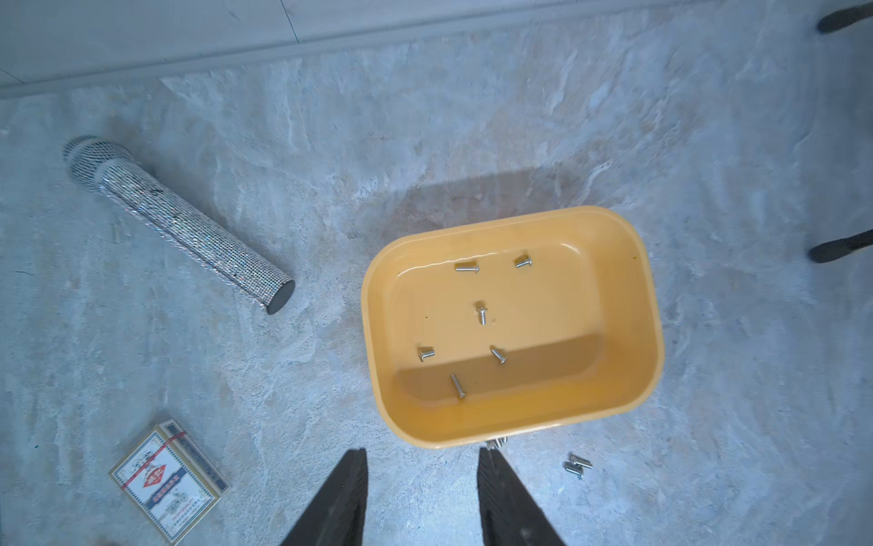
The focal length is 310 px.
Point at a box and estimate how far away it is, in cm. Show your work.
Pixel: (165, 474)
Opposite edges: (138, 444), (203, 516)
Size in pixels = √((203 − 138)² + (516 − 444)²) = 97 px
Actual size ≈ 8.4 cm
Distance = focal length × actual size ÷ size in pixels = 310 × 8.4 ÷ 97 = 26.8 cm
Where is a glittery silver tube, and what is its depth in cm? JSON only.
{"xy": [101, 165], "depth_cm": 26.5}
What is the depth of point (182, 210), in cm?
27.0
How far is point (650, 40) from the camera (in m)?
0.32
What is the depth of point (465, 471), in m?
0.30
